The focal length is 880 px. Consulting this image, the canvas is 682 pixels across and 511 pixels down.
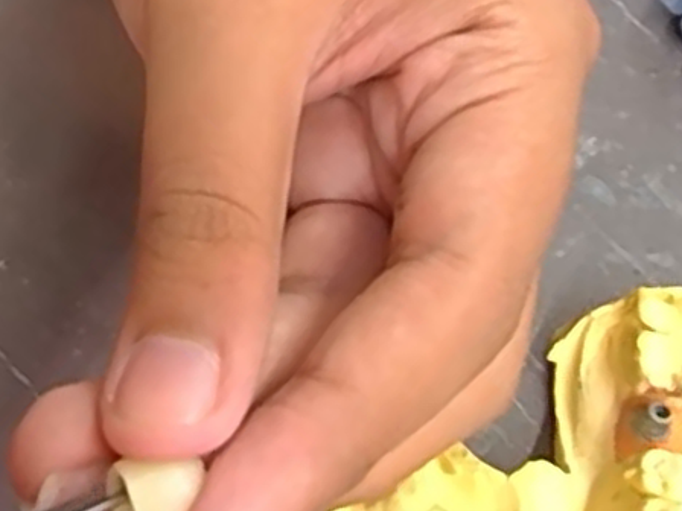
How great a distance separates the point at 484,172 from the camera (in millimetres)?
102

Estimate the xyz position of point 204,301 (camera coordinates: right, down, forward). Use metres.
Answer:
(-0.015, 0.005, 0.095)

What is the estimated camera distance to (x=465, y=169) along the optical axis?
103mm

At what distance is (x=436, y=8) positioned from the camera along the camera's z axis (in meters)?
0.111

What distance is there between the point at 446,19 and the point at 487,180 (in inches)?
0.92

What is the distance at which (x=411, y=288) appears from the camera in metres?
0.097

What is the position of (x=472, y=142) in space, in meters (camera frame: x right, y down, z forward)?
(0.015, -0.014, 0.105)

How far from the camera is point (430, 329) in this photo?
0.096 metres

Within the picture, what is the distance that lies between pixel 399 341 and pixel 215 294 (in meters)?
0.020

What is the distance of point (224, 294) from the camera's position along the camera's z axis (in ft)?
0.312

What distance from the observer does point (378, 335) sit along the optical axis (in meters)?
0.096

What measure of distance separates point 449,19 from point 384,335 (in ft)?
0.139

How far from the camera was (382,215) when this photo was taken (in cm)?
12.9

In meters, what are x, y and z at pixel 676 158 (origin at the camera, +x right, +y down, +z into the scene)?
(0.067, -0.020, 0.180)

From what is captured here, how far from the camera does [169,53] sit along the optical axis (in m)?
0.104
